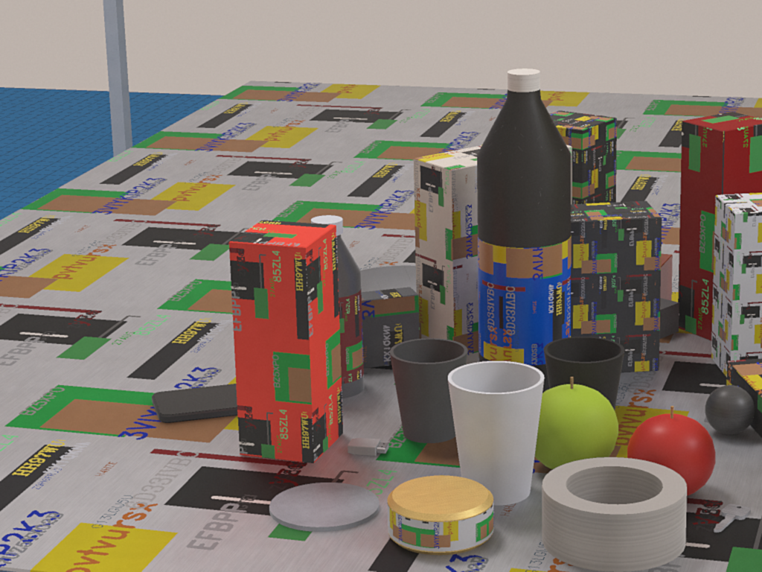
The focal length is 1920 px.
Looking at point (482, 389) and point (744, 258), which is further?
point (744, 258)

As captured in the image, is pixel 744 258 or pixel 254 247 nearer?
pixel 254 247

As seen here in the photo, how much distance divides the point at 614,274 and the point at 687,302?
0.167 metres

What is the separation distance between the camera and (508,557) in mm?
1498

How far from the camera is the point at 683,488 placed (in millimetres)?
1499

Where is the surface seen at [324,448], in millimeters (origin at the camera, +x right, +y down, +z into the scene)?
(-50, 145, 1713)

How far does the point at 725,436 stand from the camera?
1.727 meters

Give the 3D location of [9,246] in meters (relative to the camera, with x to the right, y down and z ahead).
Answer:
(-0.463, -0.050, 2.389)

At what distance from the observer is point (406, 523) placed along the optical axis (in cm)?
150.4

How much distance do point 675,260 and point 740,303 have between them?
1.384ft

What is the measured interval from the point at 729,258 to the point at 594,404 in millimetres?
289

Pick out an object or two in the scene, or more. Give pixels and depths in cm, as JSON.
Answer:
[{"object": "box", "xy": [286, 339], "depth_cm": 166.3}]

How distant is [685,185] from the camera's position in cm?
196.6

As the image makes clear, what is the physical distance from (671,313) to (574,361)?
1.065ft

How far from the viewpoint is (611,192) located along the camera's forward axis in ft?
6.804

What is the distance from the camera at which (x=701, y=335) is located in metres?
1.988

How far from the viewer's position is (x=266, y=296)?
1657mm

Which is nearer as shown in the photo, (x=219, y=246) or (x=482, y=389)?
(x=482, y=389)
